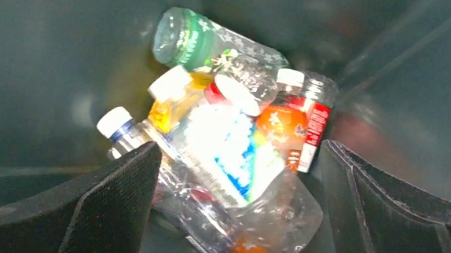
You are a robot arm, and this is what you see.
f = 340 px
If the picture were rotated 90 degrees clockwise, would the white cap @ column 117, row 116 appear below or above the bottle @ column 196, row 45? Answer: above
To bring the bottle @ column 196, row 45 horizontally closer to the white cap @ column 117, row 116, is moving it rightward in the image the wrong way? Answer: yes
